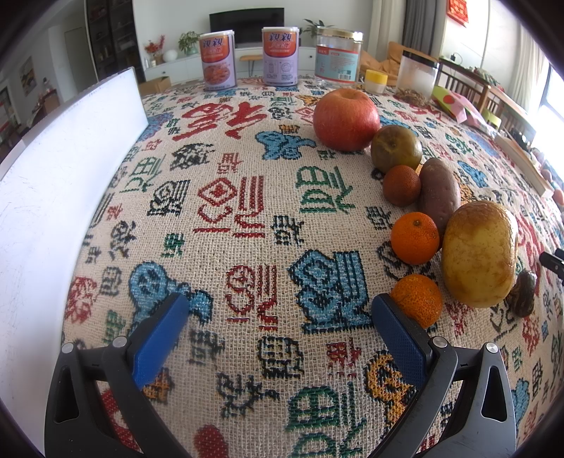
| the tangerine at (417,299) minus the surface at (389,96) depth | -25.3 centimeters |
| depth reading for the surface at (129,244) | 13.2 centimeters |
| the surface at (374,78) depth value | 31.3 centimeters |
